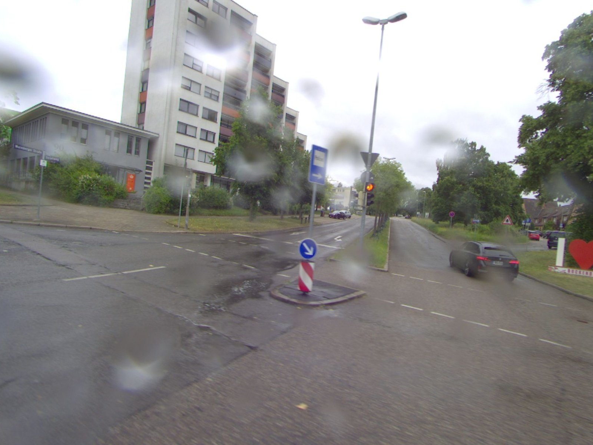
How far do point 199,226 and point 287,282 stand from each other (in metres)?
14.3

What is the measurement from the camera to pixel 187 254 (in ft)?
40.9

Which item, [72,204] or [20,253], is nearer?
[20,253]

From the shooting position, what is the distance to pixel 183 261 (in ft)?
35.7

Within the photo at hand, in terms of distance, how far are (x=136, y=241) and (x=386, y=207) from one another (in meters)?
16.5

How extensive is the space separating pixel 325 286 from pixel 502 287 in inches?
319

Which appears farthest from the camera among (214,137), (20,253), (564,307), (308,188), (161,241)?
(214,137)

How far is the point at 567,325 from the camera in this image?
8.18 metres

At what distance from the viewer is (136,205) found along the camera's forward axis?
30.7 meters

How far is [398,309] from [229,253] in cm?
784

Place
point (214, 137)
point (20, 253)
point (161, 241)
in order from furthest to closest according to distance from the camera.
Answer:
point (214, 137) > point (161, 241) > point (20, 253)

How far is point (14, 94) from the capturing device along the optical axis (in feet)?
153

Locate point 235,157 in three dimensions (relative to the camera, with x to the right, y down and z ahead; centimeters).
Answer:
(-457, -477, 2840)

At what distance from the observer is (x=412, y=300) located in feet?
29.6

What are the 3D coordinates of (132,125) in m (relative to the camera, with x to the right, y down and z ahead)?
(-21.41, -12.27, 49.81)

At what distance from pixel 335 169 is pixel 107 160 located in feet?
131

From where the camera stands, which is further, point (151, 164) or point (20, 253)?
point (151, 164)

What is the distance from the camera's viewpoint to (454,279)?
14083mm

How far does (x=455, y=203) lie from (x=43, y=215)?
165 feet

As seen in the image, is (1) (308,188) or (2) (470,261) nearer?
(2) (470,261)

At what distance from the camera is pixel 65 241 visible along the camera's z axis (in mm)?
12114

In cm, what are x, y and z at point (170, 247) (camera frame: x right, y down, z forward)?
(-464, 91, 1389)

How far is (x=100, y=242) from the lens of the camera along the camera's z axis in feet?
42.2
